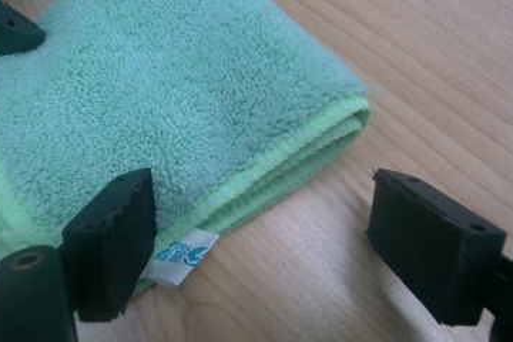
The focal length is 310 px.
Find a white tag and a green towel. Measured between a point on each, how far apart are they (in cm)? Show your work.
White tag: pixel (168, 268), depth ≈ 8.4 cm
Green towel: pixel (188, 89), depth ≈ 10.0 cm
Difference in the image plane ≈ 5.3 cm
Depth difference = 10.0 - 8.4 = 1.6 cm
Total distance = sqrt(difference in the image plane^2 + depth difference^2) = sqrt(5.3^2 + 1.6^2) = 5.5 cm
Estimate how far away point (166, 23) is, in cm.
11.0
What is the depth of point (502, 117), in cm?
11.9
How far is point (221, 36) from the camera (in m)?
0.101
